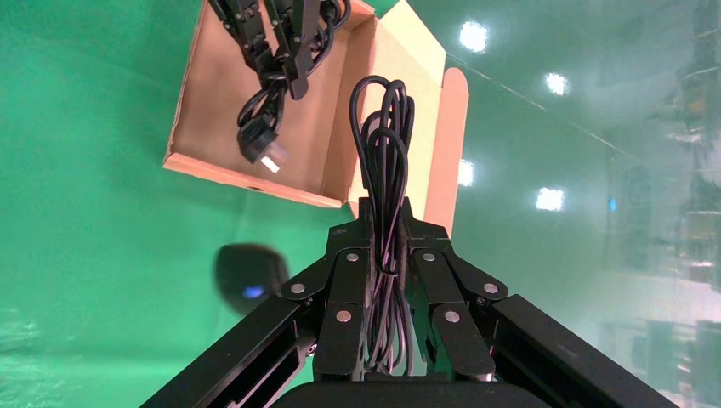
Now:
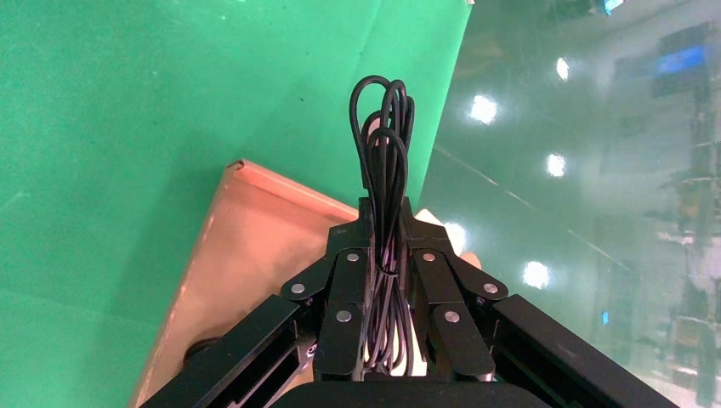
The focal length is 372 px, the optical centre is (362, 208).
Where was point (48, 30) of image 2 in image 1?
out of view
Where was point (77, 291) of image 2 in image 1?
[108, 56]
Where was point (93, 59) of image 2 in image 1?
out of view
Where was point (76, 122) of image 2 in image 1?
out of view
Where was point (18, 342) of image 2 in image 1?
[70, 92]
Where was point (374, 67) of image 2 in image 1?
out of view
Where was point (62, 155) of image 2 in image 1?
out of view
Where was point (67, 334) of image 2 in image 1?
[108, 91]
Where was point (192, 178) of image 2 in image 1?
out of view
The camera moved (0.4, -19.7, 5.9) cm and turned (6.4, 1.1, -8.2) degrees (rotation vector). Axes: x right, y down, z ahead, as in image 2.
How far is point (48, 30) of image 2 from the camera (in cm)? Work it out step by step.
Same point in image 1: out of view, so can't triangulate
Estimated depth ≈ 28.8 cm
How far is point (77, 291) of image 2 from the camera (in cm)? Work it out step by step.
Same point in image 1: (108, 56)
Lens distortion: small
With the camera's turn undone = (108, 56) rotated by (-6.4, -1.1, 8.2) degrees = (129, 67)
Disparity in y = 67 - 291 = -224 px
Pixels from centre = 67 - 208 = -141 px
Depth = (focal length * move down - pixels from centre * move ahead) / disparity = (372 * (-19.7) - (-141) * 5.9) / (-224) = (-7328.4 - (-831.9)) / (-224) = -6496.5 / (-224) = 29.0 cm
